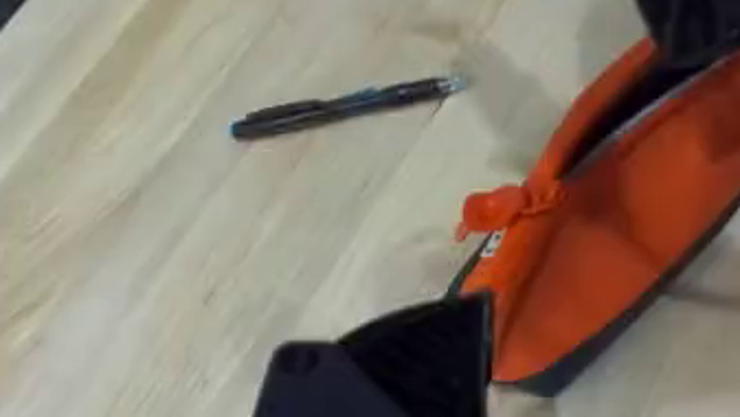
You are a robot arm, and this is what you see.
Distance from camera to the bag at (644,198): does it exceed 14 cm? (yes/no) yes
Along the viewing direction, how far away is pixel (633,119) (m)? 0.332 m
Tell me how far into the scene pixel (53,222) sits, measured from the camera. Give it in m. 0.515 m
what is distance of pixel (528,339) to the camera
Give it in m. 0.343 m
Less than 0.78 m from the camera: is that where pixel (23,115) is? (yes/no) yes
